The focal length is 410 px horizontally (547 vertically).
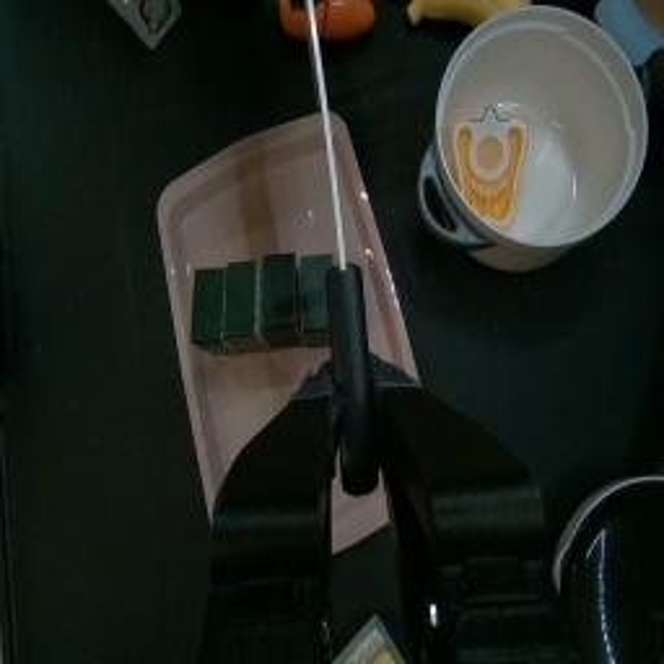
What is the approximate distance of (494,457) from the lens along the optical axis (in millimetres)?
82

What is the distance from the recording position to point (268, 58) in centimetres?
34.5

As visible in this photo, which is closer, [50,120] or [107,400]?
[107,400]

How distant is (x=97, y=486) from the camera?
290mm

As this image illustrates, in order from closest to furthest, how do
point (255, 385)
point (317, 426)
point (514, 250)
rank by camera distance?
point (317, 426)
point (514, 250)
point (255, 385)

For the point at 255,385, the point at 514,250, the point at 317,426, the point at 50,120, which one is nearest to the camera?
the point at 317,426

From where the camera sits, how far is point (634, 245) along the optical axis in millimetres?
281

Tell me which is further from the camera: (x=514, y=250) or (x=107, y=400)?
(x=107, y=400)

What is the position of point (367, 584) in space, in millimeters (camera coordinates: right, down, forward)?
(23, 121, 259)

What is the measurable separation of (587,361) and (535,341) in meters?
0.034

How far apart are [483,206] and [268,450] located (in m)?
0.237

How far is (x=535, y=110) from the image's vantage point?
11.50 inches

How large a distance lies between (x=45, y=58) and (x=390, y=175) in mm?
334

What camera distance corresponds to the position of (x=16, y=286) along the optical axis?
0.331m

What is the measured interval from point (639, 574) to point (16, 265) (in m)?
0.475

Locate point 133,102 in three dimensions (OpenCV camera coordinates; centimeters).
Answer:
(-17.3, -15.1, 35.3)

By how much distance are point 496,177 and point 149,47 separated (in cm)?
31.1

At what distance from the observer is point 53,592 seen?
28.0cm

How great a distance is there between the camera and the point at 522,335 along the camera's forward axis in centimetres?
27.8

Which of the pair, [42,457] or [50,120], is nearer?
[42,457]

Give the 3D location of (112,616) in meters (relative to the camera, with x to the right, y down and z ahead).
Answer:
(-0.147, 0.143, 0.271)

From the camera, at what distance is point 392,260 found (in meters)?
0.301

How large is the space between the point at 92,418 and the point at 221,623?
0.282 meters
